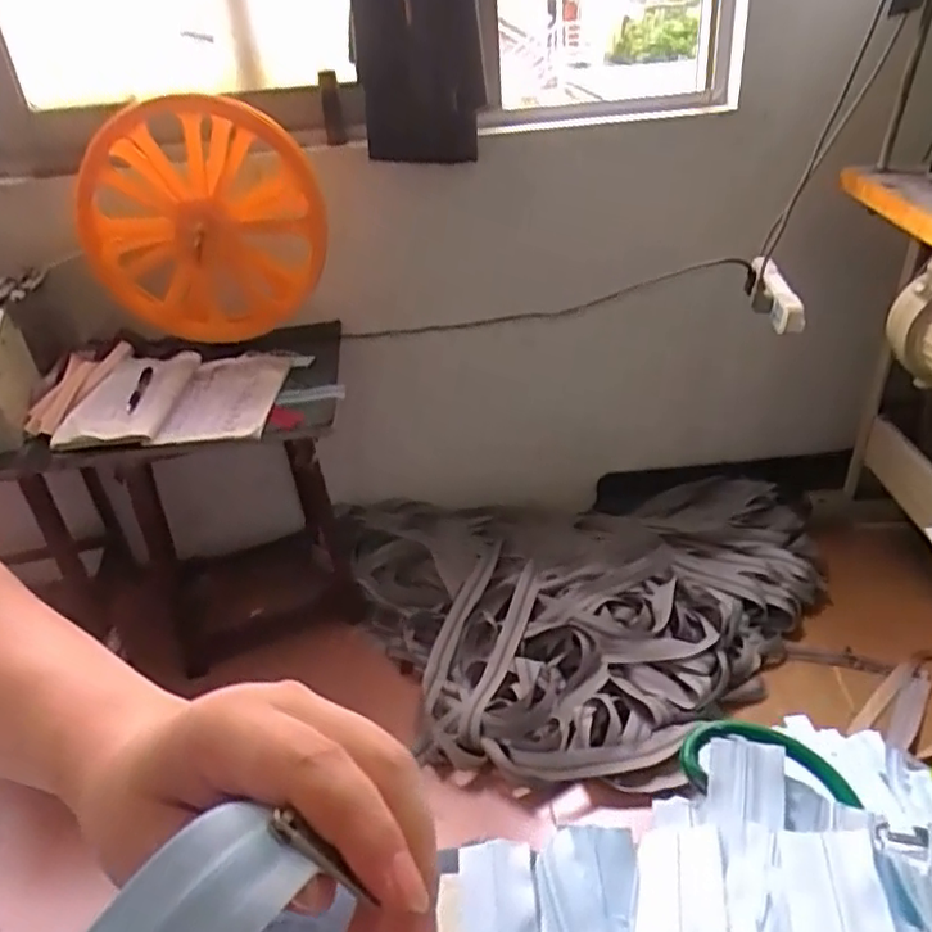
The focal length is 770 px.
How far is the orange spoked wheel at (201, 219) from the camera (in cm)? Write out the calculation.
Endpoints: (74, 217), (327, 217)
Real size ≈ 38.0 cm
Size in pixels = 327 − 74 = 253 px
Distance from the camera = focal length × real size ÷ size in pixels = 770 × 38.0 ÷ 253 = 115.7 cm
